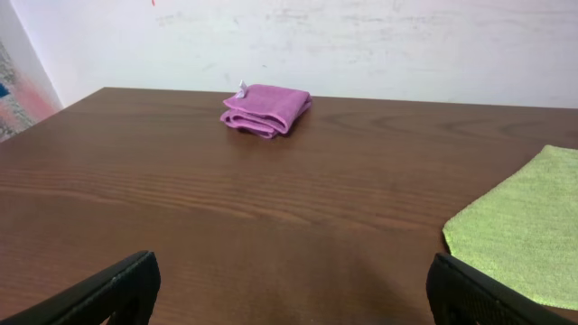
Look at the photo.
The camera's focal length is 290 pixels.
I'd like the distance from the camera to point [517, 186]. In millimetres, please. 365 millimetres
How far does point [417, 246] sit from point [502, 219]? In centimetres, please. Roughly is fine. 11 centimetres
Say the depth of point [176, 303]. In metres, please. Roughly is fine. 0.25 metres
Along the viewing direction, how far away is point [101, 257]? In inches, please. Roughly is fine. 11 inches
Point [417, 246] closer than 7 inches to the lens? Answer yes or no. No
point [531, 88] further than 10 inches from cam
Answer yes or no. Yes
